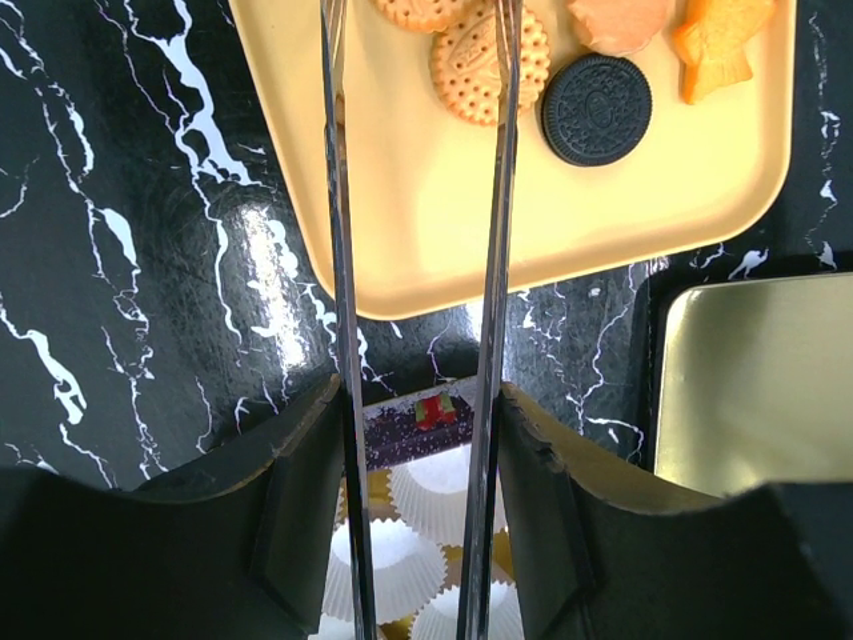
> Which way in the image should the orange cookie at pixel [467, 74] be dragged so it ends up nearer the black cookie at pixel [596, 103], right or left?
right
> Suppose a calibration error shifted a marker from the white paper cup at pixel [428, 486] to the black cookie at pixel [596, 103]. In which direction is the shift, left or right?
right
